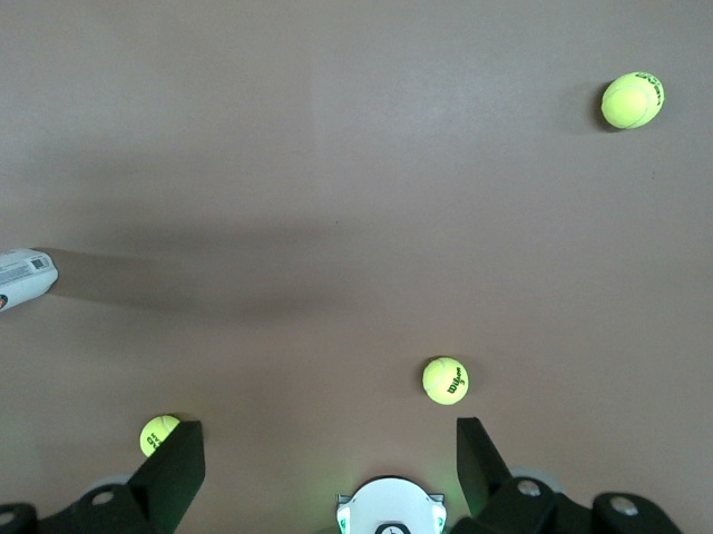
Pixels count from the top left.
The distance between the lens and point (x=185, y=175) is 61.8 cm.
From the lens, point (x=459, y=403) is about 70.3 cm away.
Out of point (x=269, y=65) and point (x=261, y=413), the one further from the camera is point (x=261, y=413).
The estimated depth of point (x=573, y=284) from the camera is 64.5 cm.
The vector from point (x=261, y=413) to point (x=573, y=284) has a length of 53.7 cm.
The depth of point (x=580, y=100) is 57.6 cm.
Looking through the camera, point (x=587, y=322) is about 65.9 cm away.
